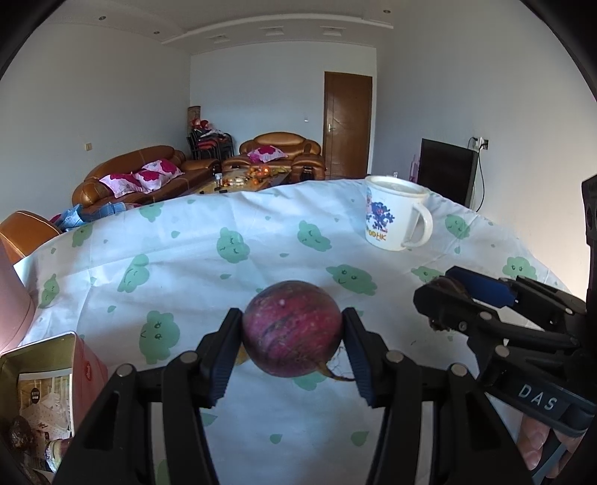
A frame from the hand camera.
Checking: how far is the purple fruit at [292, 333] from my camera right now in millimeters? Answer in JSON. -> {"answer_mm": 92}
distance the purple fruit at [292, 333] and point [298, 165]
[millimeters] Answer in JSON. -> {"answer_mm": 3279}
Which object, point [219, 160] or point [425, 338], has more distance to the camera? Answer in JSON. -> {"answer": "point [219, 160]"}
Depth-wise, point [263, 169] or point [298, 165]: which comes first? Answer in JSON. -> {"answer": "point [263, 169]"}
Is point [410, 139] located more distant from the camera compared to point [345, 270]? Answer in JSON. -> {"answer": true}
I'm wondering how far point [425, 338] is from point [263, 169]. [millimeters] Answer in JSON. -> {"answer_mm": 2057}
